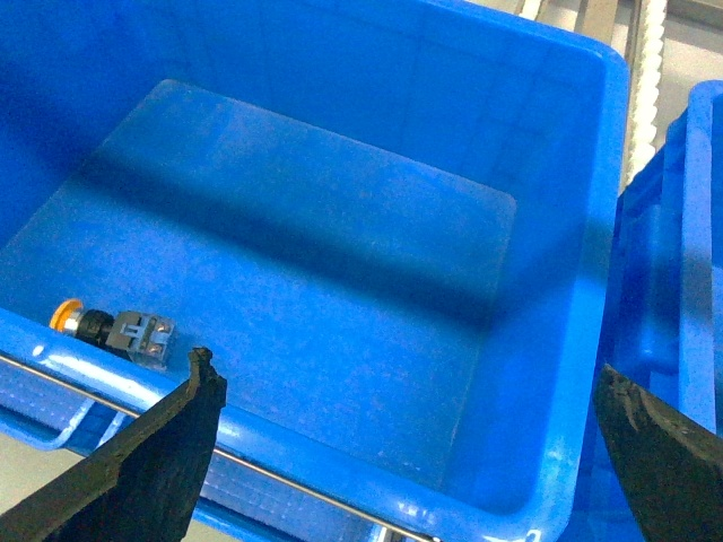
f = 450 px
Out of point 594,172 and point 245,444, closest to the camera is point 245,444.
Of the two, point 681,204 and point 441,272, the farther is point 441,272.
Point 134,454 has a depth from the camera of 71 mm.
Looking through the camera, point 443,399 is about 347 mm away.
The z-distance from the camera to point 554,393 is 191 mm.
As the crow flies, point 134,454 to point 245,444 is 106 mm.
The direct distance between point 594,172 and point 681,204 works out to 58 mm.
